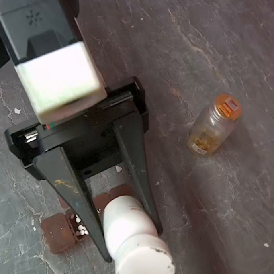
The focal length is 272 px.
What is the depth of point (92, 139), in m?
0.19
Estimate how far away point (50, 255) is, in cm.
32.3
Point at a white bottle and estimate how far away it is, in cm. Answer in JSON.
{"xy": [131, 225], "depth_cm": 16.7}
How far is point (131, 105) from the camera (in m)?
0.19
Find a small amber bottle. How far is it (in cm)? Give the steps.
Location: (214, 125)
Endpoints: (193, 150), (236, 99)
Size in pixels = sqrt((236 - 193)^2 + (150 - 99)^2) = 67 px
Physical size ≈ 9.2 cm
Distance from the camera = focal length * physical size / size in pixels = 272 * 9.2 / 67 = 37.3 cm
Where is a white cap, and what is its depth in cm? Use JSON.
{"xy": [145, 273], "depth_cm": 14.0}
